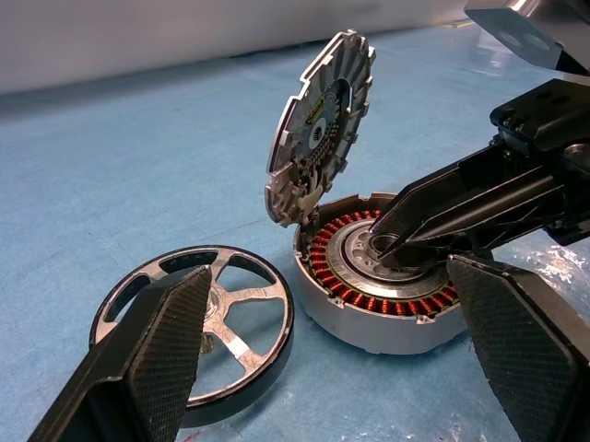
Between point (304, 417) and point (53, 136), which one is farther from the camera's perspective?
point (53, 136)

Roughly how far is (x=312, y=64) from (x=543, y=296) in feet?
0.292

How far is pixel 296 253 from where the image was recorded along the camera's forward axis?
16.5 centimetres

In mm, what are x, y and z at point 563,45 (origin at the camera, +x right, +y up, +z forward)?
(88, 59, 115)

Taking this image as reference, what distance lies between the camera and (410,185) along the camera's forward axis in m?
0.172

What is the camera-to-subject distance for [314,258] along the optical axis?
167 mm

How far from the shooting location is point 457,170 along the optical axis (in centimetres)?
16.3

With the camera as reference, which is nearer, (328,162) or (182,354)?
(182,354)

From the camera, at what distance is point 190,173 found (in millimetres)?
264

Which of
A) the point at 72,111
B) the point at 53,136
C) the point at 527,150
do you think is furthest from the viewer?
the point at 72,111

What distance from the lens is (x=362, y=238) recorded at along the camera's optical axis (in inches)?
6.89

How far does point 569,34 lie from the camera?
0.112 m

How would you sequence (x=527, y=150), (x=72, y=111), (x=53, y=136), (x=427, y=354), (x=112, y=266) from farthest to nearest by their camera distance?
1. (x=72, y=111)
2. (x=53, y=136)
3. (x=112, y=266)
4. (x=427, y=354)
5. (x=527, y=150)

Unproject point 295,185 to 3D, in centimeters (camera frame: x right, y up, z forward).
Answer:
(0.0, 1.6, 14.6)

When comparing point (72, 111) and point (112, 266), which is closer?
point (112, 266)

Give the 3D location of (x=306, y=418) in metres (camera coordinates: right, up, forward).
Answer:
(0.005, -0.075, 0.139)

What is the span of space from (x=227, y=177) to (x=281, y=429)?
174 millimetres

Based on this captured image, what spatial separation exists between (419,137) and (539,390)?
0.287 meters

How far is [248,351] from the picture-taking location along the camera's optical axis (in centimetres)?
13.4

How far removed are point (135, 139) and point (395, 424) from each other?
0.282 metres

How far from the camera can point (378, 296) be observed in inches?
5.91

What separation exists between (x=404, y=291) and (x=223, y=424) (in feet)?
0.291

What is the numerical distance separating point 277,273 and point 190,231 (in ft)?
0.269
